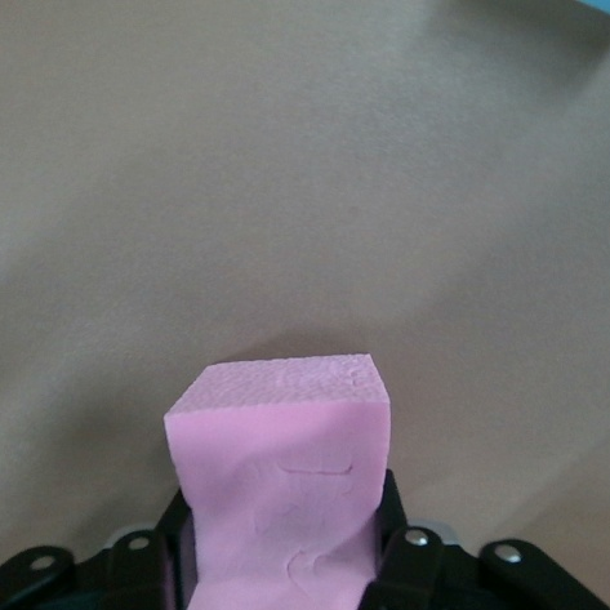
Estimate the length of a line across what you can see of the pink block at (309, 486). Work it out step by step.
Real size ≈ 5.2 cm
Opposite edges: (181, 486), (381, 486)
Size in pixels = 381 − 181 = 200 px
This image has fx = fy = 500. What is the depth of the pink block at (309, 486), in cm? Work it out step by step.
Distance = focal length × real size ÷ size in pixels = 500 × 5.2 ÷ 200 = 13.0 cm
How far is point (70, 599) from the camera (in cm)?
10.2
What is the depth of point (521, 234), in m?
0.180
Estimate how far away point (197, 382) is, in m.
0.156
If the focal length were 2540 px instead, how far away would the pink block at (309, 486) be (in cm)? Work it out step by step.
Distance = focal length × real size ÷ size in pixels = 2540 × 5.2 ÷ 200 = 66.0 cm
